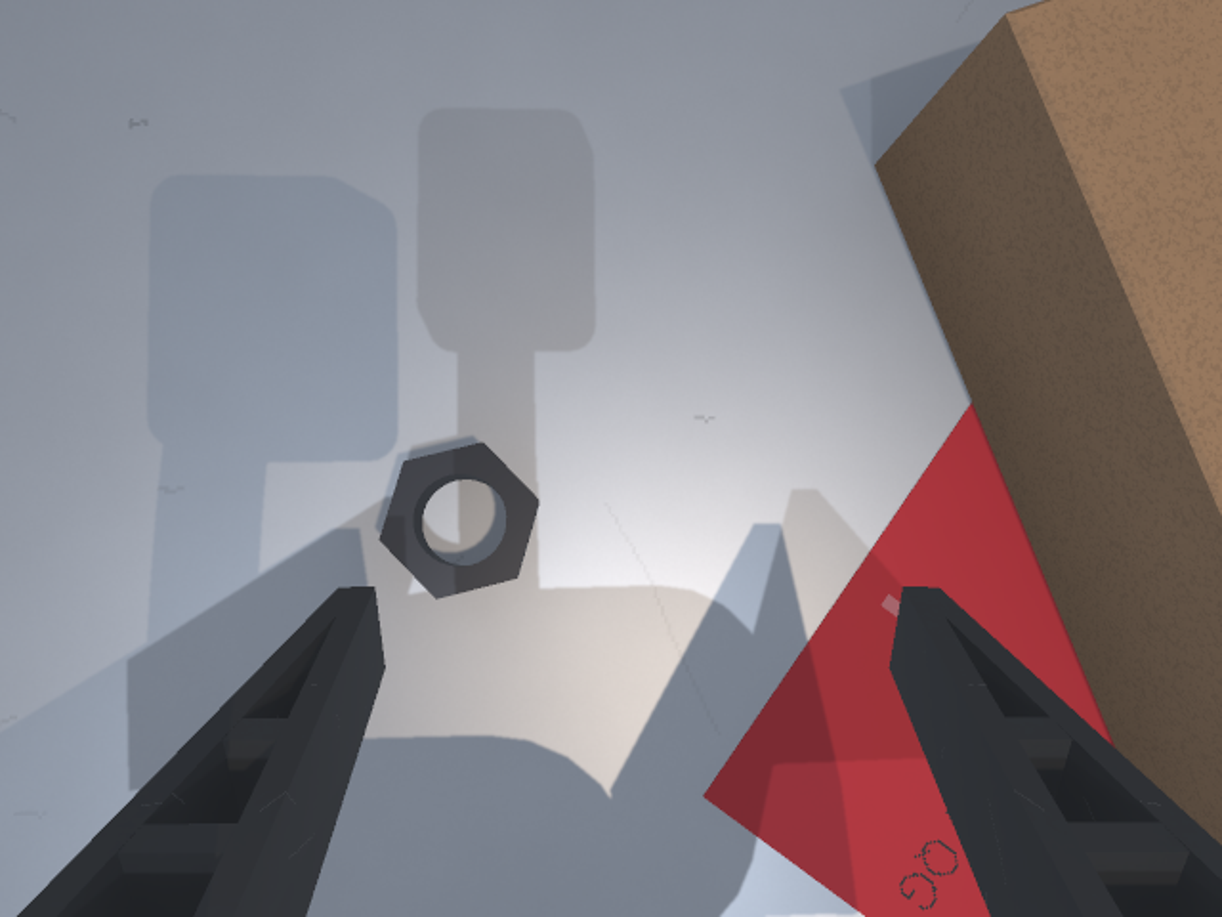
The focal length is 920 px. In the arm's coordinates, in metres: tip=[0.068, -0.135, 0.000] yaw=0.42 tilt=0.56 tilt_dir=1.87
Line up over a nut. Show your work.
Nut: at (413, 507)
Going straight down, the gripper lands at: (611, 608)
Offset right in the image ≈ -0.037 m
Offset up in the image ≈ 0.020 m
Image right, in the arm's axes = (cos(yaw), sin(yaw)) = (cos(0.42), sin(0.42)) = (0.913, 0.408)
Image up, in the arm's axes = (-sin(yaw), cos(yaw)) = (-0.408, 0.913)
Move = offset right × image right + offset up × image up = -0.037 × (0.913, 0.408) + 0.020 × (-0.408, 0.913) = (-0.042, 0.003) m
Goal = tip + move = (0.068, -0.135) + (-0.042, 0.003) = (0.026, -0.132) m
Length of the move = √((-0.042)² + 0.003²) = 0.042 m
Already lined up (within 0.02 m)? 0.042 ≥ 0.02, so no
